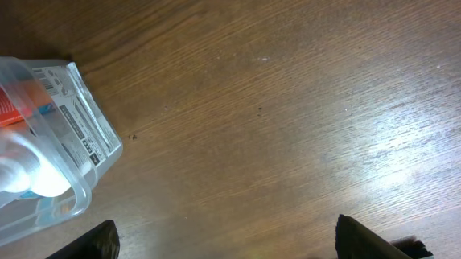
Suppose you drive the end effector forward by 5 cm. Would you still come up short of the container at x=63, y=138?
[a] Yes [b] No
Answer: [a]
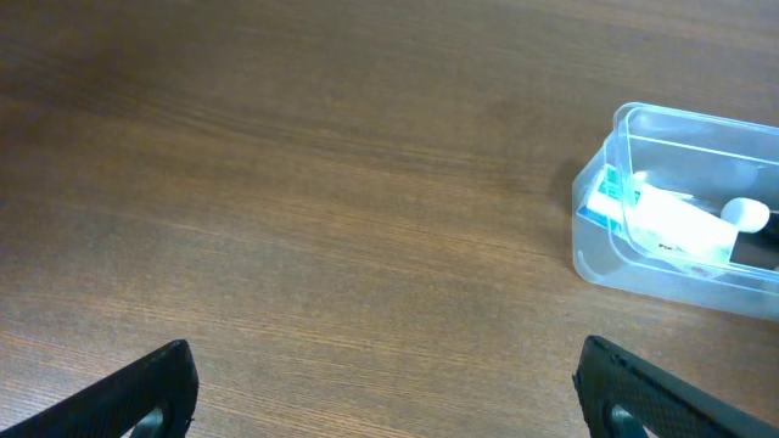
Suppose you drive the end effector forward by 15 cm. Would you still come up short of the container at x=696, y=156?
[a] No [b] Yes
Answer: [b]
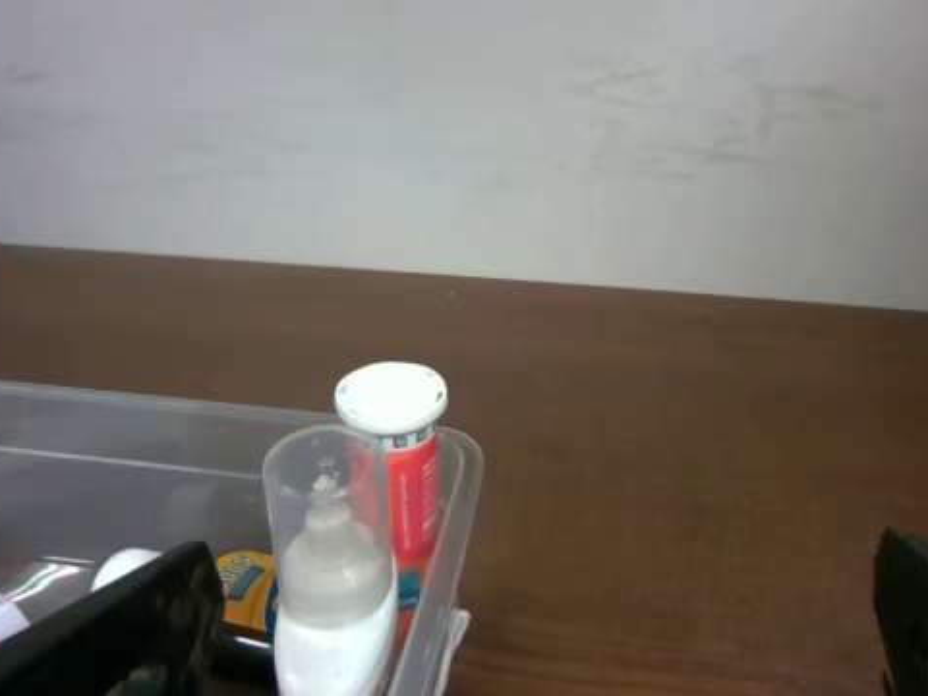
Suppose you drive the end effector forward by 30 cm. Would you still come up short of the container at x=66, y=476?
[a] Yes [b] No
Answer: [b]
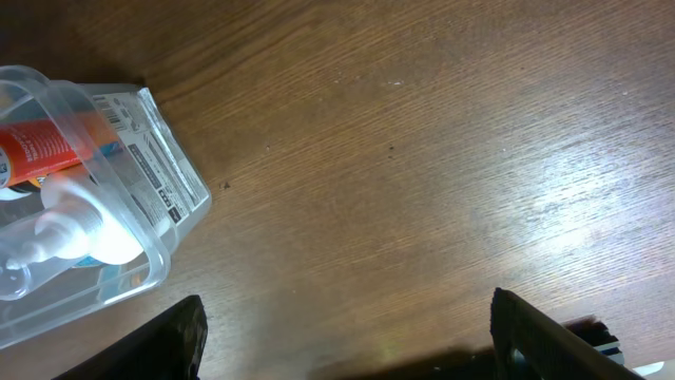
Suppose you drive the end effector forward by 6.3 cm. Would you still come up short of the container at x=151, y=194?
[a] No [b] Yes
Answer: [b]
